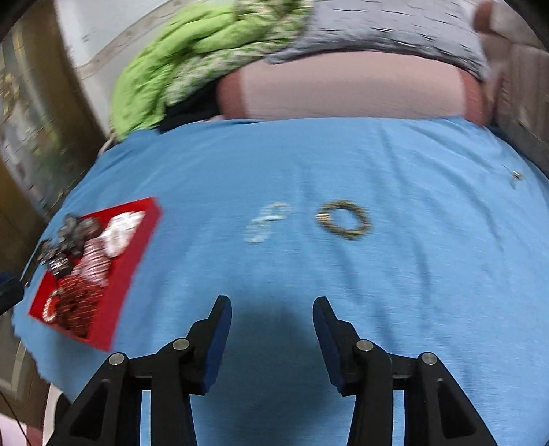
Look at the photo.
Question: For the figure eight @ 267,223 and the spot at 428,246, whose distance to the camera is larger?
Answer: figure eight @ 267,223

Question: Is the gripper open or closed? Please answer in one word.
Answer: Open

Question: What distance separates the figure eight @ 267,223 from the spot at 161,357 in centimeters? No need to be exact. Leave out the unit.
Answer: 22

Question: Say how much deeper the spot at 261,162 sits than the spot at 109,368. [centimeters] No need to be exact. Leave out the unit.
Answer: 33

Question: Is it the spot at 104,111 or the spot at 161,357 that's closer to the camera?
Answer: spot at 161,357

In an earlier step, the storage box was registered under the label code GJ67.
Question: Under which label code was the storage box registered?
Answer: Label code GJ67

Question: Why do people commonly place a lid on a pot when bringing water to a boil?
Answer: A lid traps heat and steam, which helps the water boil faster.

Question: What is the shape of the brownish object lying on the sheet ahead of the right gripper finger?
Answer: The brownish object is shaped like a ring.

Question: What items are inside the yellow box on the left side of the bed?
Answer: The box is red; it holds bunched fabric items.

